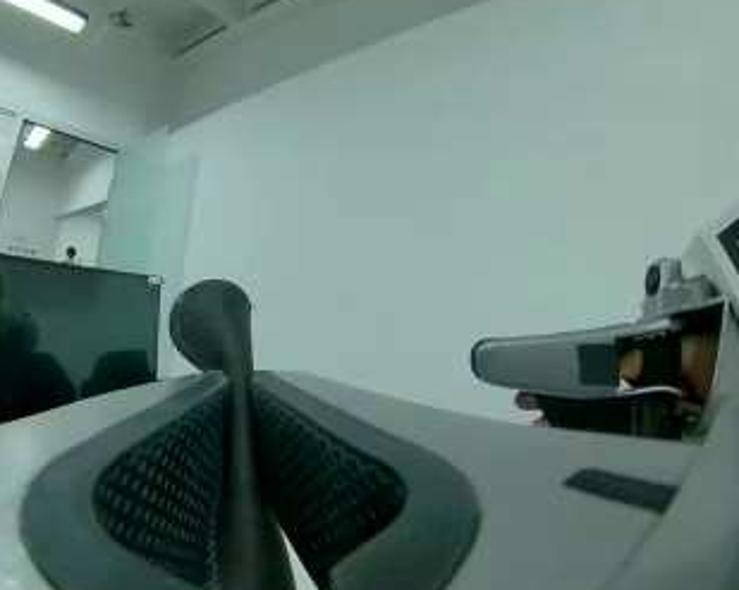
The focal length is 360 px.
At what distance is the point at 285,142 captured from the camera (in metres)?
1.873

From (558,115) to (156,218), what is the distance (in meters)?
2.325

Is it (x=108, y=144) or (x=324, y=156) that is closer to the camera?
(x=324, y=156)

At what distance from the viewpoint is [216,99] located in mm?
2382

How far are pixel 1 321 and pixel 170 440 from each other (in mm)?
442

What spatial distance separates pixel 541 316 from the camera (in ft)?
4.154

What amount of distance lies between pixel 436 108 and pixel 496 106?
25.3 cm

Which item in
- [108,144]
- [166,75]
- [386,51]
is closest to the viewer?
[386,51]

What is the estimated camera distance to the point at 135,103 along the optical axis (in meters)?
2.424

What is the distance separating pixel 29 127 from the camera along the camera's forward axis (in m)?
1.701

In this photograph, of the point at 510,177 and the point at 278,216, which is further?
the point at 278,216

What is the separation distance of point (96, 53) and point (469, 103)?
9.883 feet

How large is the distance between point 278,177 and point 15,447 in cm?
198.5

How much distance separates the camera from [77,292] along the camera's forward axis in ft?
1.291

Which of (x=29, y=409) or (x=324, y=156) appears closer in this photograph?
(x=29, y=409)

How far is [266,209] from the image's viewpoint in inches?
74.58

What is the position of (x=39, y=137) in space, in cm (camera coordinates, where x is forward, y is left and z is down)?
(184.0, 255.0, -115.4)

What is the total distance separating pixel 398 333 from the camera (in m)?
1.493

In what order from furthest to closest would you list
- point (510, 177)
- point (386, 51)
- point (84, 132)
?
point (84, 132), point (386, 51), point (510, 177)

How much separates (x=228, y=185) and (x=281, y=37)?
1208mm

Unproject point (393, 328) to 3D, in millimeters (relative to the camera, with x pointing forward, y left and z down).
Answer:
(1508, -93, 130)

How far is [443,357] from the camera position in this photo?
140.7cm

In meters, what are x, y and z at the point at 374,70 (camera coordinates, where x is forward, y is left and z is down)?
(1.641, -0.091, -1.107)
